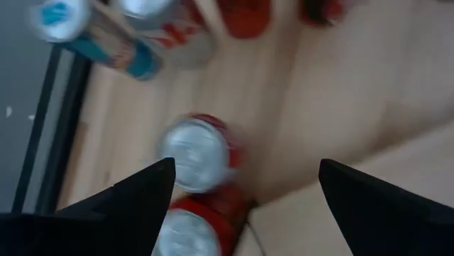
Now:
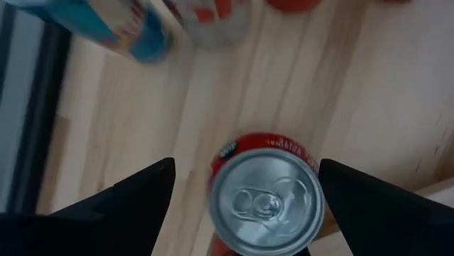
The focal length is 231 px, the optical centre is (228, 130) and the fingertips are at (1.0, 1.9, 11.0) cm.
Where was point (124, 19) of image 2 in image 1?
[117, 48]
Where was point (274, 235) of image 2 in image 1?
[194, 171]
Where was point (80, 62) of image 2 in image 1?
[97, 81]
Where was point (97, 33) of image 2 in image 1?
[102, 58]
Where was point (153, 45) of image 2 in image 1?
[144, 66]
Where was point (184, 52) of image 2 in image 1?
[168, 72]
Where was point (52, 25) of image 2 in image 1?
[78, 56]
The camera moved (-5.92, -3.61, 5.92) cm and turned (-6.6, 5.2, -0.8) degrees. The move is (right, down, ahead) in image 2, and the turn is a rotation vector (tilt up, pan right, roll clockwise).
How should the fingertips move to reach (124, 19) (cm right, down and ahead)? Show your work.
Same point in image 1: (117, 48)
Lens distortion: small
Without the rotation = (117, 48) rotated by (6.6, -5.2, 0.8) degrees = (85, 9)
Shift in x = 85 - 124 = -39 px
Pixels from centre = 85 - 228 = -143 px
Depth = (focal length * move right - pixels from centre * move ahead) / shift = (231 * (-5.92) - (-143) * 5.92) / (-39) = (-1367.52 - (-846.56)) / (-39) = -520.96 / (-39) = 13.4 cm
Right of the camera = (x - centre x) * depth / focal length = (124 - 228) * 13.4 / 231 = -6.0 cm
Down from the camera = (y - centre y) * depth / focal length = (19 - 130) * 13.4 / 231 = -6.4 cm
Offset = (right, down, depth) - fingertips = (-6.0, -6.4, 13.4) - (1.0, 1.9, 11.0) = (-7.0, -8.3, 2.4) cm
Would the fingertips close on that exact spot? no
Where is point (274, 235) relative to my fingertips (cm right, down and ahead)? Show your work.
Same point in image 1: (194, 171)
Lens distortion: small
Without the rotation = (194, 171) rotated by (6.6, -5.2, 0.8) degrees = (172, 144)
Shift in x = 172 - 274 = -102 px
Pixels from centre = 172 - 228 = -56 px
Depth = (focal length * move right - pixels from centre * move ahead) / shift = (231 * (-5.92) - (-56) * 5.92) / (-102) = (-1367.52 - (-331.52)) / (-102) = -1036 / (-102) = 10.2 cm
Right of the camera = (x - centre x) * depth / focal length = (274 - 228) * 10.2 / 231 = 2.0 cm
Down from the camera = (y - centre y) * depth / focal length = (235 - 130) * 10.2 / 231 = 4.6 cm
Offset = (right, down, depth) - fingertips = (2.0, 4.6, 10.2) - (1.0, 1.9, 11.0) = (1.0, 2.7, -0.8) cm
Would the fingertips close on that exact spot? no
